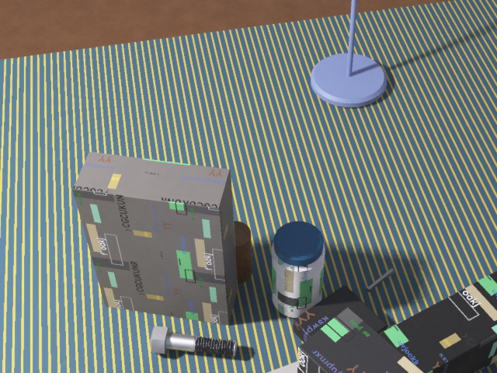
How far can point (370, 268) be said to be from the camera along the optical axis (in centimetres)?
106.7

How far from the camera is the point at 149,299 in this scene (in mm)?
1005

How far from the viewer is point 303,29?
4.616ft

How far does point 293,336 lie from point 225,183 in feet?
0.797

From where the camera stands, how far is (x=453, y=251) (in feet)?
3.550

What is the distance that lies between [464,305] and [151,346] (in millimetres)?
369

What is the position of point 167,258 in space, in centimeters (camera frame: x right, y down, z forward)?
(-9.3, 8.2, 93.2)

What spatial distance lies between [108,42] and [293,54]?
52.59 inches

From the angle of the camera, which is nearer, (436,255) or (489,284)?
(489,284)

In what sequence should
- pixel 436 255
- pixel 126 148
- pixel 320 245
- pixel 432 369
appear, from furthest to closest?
1. pixel 126 148
2. pixel 436 255
3. pixel 320 245
4. pixel 432 369

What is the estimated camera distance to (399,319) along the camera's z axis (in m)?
1.014

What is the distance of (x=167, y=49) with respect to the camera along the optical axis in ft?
4.527

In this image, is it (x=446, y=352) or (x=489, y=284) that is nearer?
(x=446, y=352)

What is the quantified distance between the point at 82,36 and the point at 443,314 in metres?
1.931

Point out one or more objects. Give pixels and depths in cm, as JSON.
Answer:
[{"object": "jar", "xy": [297, 267], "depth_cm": 93.9}]

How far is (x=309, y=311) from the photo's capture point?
99.2 cm

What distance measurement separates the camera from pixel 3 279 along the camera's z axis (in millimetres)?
1071

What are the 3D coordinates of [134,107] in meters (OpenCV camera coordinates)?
(-0.179, -0.124, 1.285)
